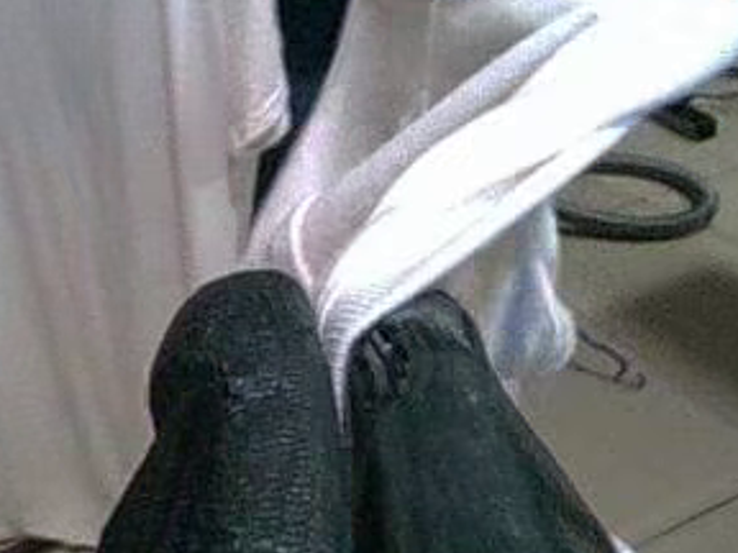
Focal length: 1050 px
Which object has the greater depth, the point at <42, 544> or the point at <85, 367>? -> point at <42, 544>
How far are the point at <42, 544> and the point at <383, 290> from each other, in cm? Number only. -> 110.2
Can you tell how far the point at <457, 177> is from the camera, in cm? Number only. -> 9.8
Tell me which of the point at <224, 390> and the point at <570, 75> is more distant from the lens. -> point at <570, 75>
